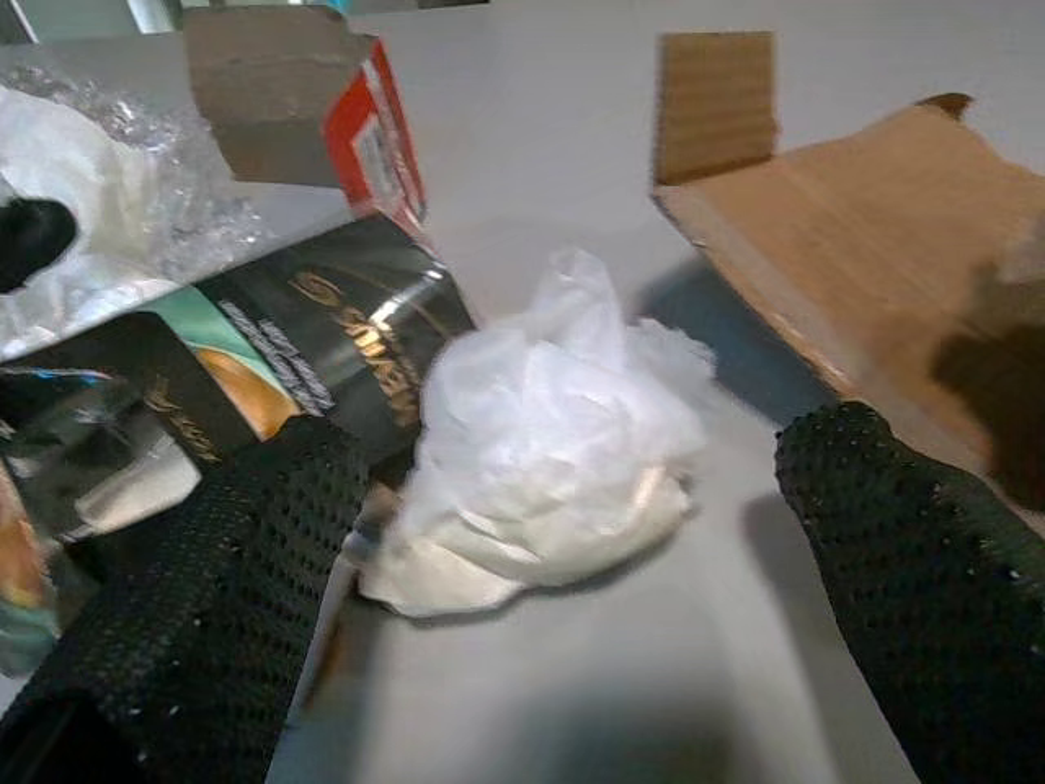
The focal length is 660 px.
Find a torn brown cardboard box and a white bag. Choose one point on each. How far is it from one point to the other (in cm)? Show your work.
Torn brown cardboard box: at (879, 245), depth ≈ 15.7 cm
White bag: at (557, 449), depth ≈ 10.5 cm
Difference across the image ≈ 9.0 cm
Depth difference = 15.7 - 10.5 = 5.2 cm
Distance = sqrt(difference across the image^2 + depth difference^2) = sqrt(9.0^2 + 5.2^2) = 10.4 cm
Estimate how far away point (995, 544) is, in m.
0.062
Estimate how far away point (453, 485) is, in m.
0.108
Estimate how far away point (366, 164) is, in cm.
18.7
